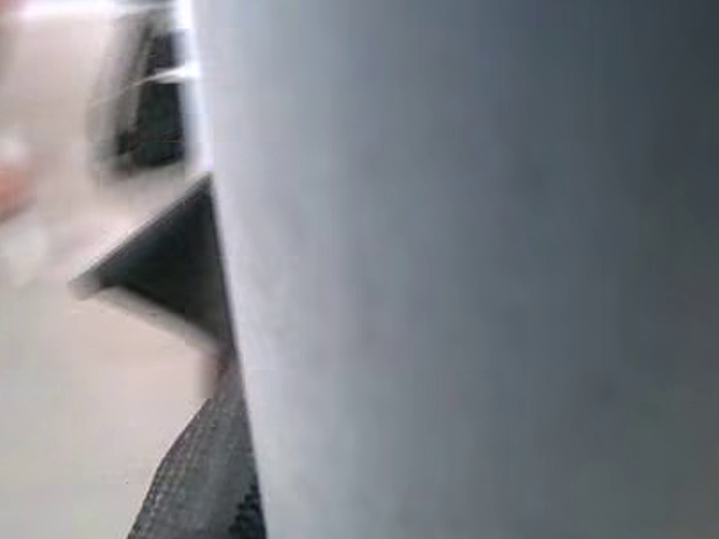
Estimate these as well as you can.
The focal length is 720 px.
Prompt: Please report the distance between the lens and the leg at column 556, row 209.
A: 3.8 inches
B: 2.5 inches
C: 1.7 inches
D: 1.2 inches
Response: C

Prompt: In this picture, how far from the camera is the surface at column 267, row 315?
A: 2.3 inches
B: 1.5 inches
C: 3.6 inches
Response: A

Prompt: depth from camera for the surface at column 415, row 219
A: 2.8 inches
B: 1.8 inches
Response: B

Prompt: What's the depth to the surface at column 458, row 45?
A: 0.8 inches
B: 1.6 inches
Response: B

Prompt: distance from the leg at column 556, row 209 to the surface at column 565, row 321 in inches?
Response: 0.3 inches

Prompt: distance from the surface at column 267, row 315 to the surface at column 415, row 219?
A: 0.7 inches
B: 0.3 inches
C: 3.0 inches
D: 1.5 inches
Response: A

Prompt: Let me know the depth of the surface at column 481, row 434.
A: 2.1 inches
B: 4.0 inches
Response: A

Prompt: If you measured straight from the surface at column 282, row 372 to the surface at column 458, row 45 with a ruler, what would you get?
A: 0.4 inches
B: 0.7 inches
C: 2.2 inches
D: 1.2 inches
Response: D

